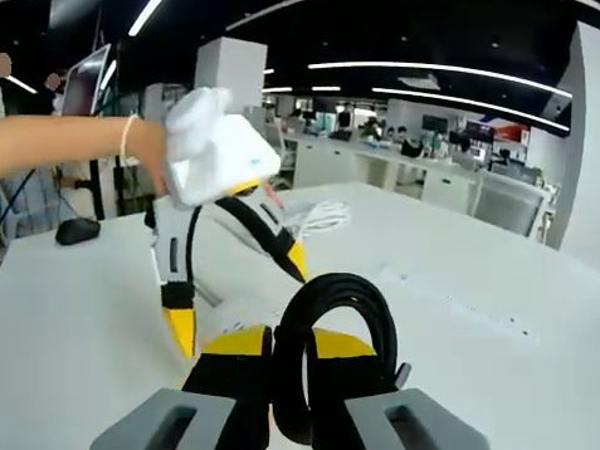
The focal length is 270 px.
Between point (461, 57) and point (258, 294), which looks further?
point (461, 57)

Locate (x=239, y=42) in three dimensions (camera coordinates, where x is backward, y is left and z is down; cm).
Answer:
(-390.9, 106.8, -331.5)

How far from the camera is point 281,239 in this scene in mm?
257

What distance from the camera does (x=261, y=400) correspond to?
0.206 feet

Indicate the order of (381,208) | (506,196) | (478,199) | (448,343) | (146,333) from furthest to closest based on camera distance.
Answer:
(478,199), (506,196), (381,208), (448,343), (146,333)

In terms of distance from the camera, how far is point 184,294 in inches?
7.34

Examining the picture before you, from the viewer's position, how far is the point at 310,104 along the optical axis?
492.4cm

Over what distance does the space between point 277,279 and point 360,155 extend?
245.7 centimetres

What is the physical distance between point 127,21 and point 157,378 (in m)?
4.789

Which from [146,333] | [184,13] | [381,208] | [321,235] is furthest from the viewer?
[184,13]

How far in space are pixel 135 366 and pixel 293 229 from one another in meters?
0.335

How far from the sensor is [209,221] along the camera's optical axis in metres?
0.532

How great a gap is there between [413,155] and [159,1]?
3.696 metres

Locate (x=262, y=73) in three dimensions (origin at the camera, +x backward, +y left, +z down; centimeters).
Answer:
(-433.2, 68.0, -280.8)

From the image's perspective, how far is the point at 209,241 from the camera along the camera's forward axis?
0.448 meters

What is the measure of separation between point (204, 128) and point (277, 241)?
0.135 m

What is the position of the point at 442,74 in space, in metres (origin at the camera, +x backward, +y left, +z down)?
(-4.023, -2.803, -2.867)

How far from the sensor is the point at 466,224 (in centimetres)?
69.7

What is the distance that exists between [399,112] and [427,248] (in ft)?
16.570

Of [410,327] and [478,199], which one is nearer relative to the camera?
[410,327]

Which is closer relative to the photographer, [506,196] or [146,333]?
[146,333]

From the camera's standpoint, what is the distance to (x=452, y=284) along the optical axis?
38.5 centimetres

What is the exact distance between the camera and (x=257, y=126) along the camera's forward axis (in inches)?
142.99
